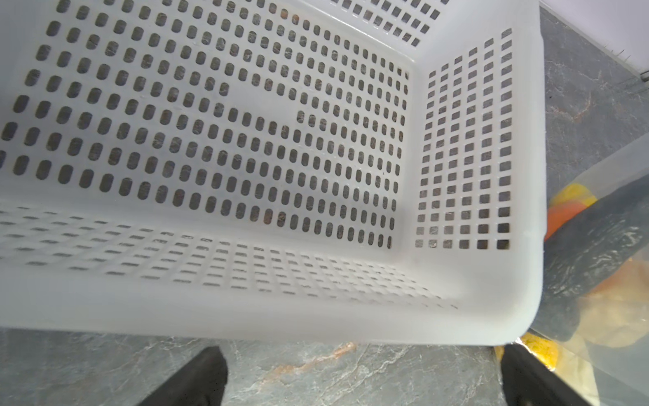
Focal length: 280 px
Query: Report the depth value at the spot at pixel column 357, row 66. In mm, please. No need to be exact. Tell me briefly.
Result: 255 mm, roughly.
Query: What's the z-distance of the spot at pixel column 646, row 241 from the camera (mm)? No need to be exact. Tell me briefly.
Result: Somewhere near 145 mm.
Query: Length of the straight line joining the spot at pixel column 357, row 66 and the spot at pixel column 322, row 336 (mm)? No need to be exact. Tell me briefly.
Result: ~221 mm
